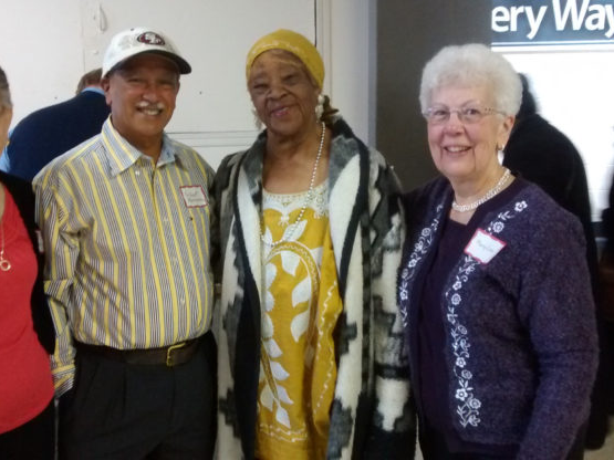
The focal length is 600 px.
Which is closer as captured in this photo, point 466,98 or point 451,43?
point 466,98

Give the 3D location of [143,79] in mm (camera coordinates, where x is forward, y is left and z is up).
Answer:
(1625, 447, 412)

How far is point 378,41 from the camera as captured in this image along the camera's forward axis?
3402 millimetres

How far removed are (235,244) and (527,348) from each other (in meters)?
0.80

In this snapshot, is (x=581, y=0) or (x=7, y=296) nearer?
(x=7, y=296)

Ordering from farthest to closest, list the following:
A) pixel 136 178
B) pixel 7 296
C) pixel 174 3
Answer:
pixel 174 3
pixel 136 178
pixel 7 296

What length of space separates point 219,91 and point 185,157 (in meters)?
1.87

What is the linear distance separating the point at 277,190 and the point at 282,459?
772 millimetres

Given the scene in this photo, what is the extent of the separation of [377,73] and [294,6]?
656mm

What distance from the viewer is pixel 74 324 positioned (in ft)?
5.15

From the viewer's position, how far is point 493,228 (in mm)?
1308

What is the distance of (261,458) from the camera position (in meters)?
1.79

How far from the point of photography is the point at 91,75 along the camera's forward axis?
9.03ft

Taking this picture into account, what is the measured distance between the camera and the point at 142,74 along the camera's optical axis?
5.33 ft

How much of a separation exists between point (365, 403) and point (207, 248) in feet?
2.03

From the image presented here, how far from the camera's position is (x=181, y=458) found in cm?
169

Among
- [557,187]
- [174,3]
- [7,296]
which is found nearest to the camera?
[7,296]

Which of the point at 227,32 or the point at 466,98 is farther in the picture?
the point at 227,32

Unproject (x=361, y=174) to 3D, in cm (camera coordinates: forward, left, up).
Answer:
(166, -15, 15)

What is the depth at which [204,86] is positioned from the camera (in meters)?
3.54

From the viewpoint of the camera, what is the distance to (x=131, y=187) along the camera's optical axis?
1592 millimetres

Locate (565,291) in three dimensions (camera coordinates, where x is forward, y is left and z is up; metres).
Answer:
(1.24, -0.52, -0.12)

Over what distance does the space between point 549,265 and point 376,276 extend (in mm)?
503
